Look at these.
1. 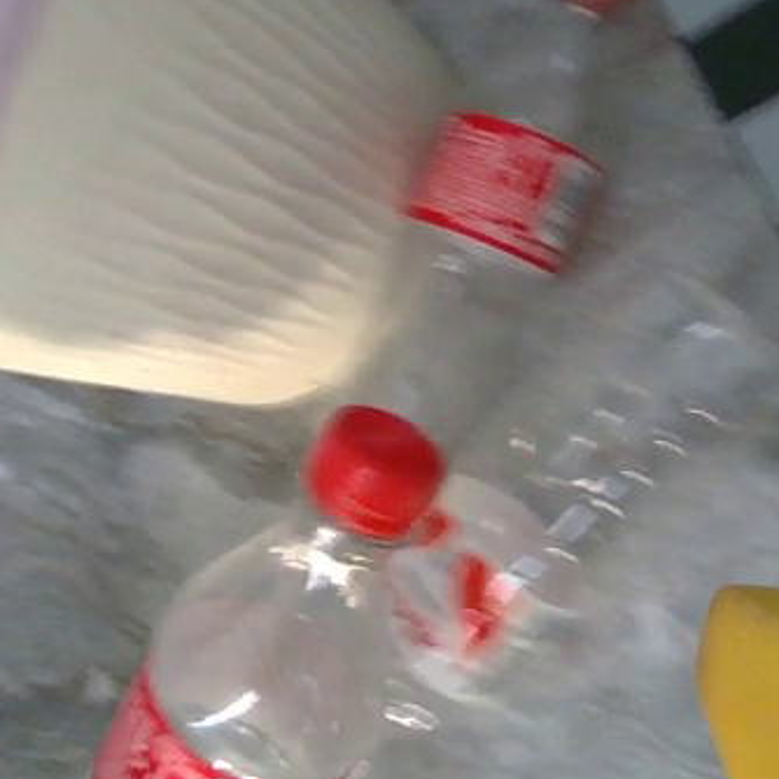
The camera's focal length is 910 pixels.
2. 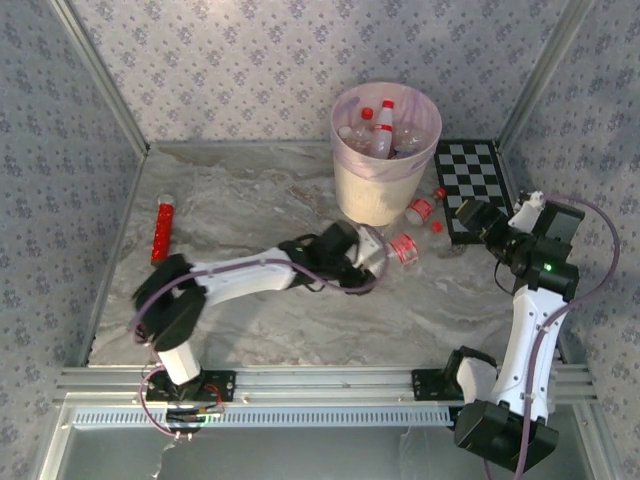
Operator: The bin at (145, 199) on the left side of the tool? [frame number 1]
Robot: Yes
